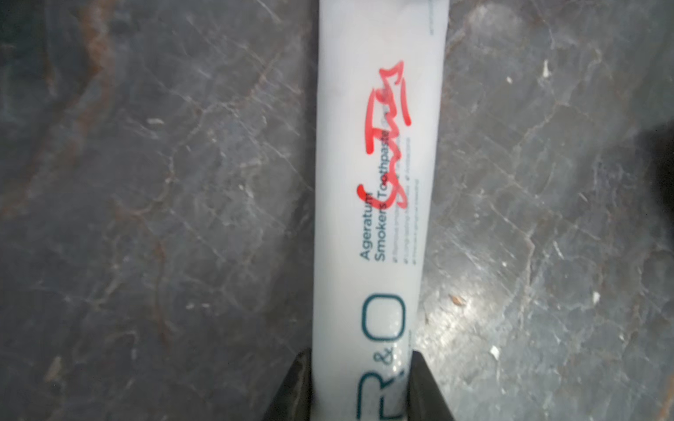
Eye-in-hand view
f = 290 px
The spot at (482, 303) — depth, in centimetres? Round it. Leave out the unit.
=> 11
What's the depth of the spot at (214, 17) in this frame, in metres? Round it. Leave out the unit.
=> 0.10
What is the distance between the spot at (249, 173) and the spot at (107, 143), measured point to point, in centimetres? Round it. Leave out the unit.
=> 4
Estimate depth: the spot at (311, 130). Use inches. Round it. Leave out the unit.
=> 4
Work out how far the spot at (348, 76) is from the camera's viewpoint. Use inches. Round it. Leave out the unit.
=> 4
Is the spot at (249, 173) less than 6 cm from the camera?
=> no
